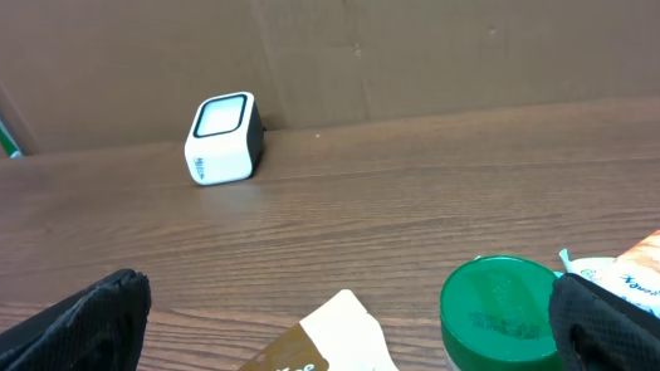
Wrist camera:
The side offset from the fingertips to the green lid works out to 0.070 m right.
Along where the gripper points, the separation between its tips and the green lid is 0.086 m.
